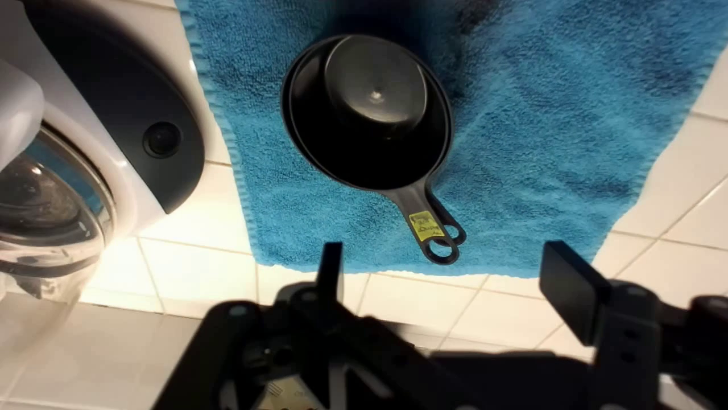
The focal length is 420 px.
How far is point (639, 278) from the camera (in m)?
0.377
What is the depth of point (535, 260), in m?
0.361
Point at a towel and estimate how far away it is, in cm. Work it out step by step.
Position in the image: (540, 142)
Endpoints: (224, 138), (672, 138)
Span in the image = 672 - 224 = 448 px
Real span ~ 29.0 cm
Depth = focal length * real span / span in the image = 420 * 29.0 / 448 = 27.2 cm
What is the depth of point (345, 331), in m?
0.095
